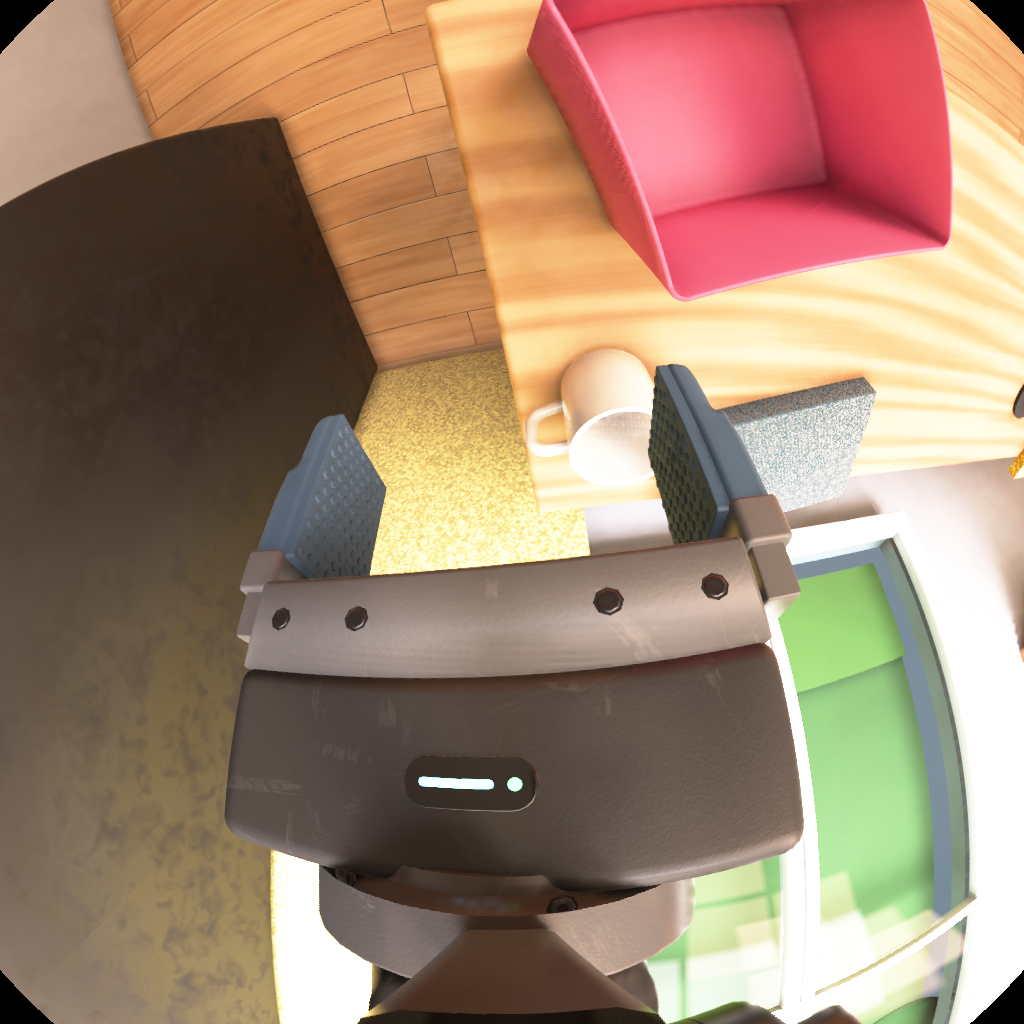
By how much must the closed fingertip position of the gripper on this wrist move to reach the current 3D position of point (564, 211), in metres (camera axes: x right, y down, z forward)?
(0.041, -0.194, 0.117)

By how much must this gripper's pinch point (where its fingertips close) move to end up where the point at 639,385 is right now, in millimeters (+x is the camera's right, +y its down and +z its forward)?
(104, -75, 179)

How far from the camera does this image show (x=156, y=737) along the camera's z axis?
310 millimetres

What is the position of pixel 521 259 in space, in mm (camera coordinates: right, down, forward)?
(7, -194, 278)

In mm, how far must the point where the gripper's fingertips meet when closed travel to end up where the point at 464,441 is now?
767

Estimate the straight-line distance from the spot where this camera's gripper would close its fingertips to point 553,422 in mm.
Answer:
299

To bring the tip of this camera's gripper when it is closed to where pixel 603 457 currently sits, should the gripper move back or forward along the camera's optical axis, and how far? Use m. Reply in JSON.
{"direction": "forward", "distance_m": 0.245}

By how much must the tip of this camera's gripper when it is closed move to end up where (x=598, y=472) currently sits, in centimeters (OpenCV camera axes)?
(7.9, -1.0, 23.2)

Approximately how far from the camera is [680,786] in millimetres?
43

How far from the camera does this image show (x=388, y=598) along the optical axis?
7.0cm

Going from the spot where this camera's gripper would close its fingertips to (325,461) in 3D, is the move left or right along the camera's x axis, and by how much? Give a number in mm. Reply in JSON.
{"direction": "left", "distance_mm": 50}

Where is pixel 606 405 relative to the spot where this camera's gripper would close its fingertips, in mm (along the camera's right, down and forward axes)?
(73, -54, 167)

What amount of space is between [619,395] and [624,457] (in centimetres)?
8.6

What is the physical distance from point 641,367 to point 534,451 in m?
0.122

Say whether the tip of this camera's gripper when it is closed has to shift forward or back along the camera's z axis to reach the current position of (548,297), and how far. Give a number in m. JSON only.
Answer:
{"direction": "forward", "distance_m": 0.177}

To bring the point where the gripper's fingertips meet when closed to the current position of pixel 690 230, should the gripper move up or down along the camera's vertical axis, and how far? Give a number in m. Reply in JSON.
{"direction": "up", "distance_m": 0.157}

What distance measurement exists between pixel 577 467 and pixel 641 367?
108 mm

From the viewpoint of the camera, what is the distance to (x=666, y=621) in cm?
5.9

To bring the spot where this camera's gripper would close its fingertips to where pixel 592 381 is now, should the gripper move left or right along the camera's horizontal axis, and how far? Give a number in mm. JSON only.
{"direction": "right", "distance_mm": 68}

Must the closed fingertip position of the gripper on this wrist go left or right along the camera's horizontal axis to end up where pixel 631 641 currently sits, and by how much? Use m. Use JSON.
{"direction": "right", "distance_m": 0.021}
